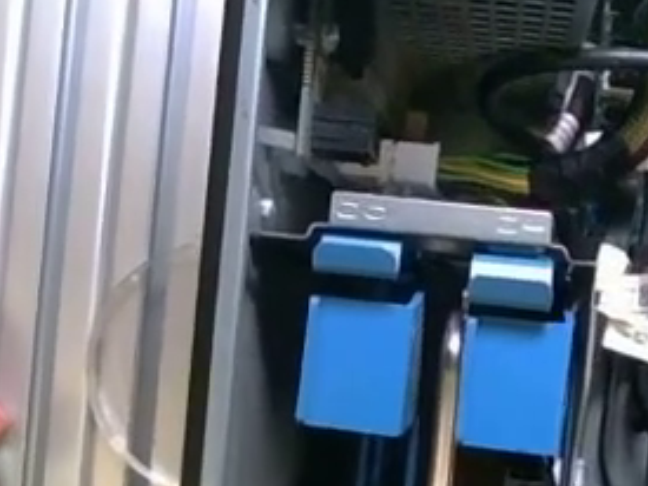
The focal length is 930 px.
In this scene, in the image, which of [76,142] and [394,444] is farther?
[76,142]

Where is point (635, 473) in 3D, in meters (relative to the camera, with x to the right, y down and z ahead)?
(0.109, 0.081, 0.310)

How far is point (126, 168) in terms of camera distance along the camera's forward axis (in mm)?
371

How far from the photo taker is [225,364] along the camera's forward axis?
0.18 meters

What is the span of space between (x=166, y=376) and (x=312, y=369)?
0.19m

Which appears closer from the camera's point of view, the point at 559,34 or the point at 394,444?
the point at 394,444

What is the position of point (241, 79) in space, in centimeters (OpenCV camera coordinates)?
(-1.5, -3.0, 18.0)

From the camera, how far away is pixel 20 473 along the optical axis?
1.213 ft

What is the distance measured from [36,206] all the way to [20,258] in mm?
21

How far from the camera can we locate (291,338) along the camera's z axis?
0.21m

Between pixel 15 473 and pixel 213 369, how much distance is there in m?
0.23

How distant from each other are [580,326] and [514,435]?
0.03 meters

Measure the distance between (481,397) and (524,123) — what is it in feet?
0.50

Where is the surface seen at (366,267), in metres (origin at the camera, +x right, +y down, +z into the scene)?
(0.009, 0.005, 0.183)

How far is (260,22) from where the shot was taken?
0.18m

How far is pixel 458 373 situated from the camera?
18.5cm

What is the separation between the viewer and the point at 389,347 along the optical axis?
184 mm

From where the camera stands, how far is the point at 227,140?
0.590ft

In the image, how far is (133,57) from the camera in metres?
0.37

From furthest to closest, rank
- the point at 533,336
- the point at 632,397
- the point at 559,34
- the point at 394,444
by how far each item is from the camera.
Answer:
the point at 632,397, the point at 559,34, the point at 394,444, the point at 533,336

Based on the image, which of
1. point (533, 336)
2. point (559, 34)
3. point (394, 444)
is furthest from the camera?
point (559, 34)

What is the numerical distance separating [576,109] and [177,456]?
19.5cm
